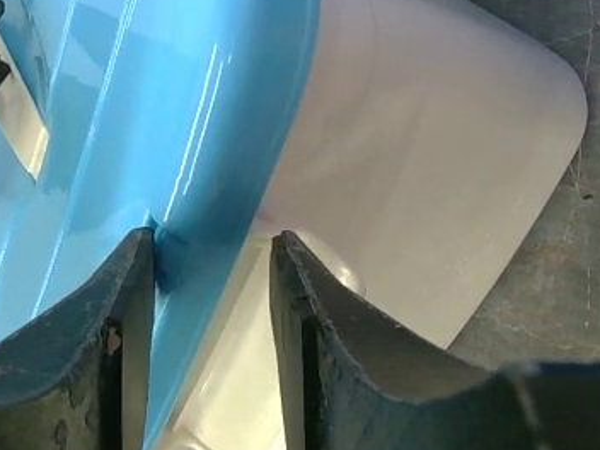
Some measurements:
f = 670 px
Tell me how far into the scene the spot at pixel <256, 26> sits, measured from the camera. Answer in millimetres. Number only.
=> 126
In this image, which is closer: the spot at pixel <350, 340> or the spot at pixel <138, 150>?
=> spot at pixel <350, 340>
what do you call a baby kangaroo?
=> a joey
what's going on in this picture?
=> two dark gripper fingers are on either side of the edge of a shiny blue plastic thing, with a smooth off-white plastic piece next to it and a grey, worn surface at the right.
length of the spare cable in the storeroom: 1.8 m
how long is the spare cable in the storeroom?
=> the spare cable is 1.8 m long.
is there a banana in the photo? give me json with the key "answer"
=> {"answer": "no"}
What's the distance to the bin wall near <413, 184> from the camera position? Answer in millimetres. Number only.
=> 205
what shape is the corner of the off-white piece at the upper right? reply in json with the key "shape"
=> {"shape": "rounded"}
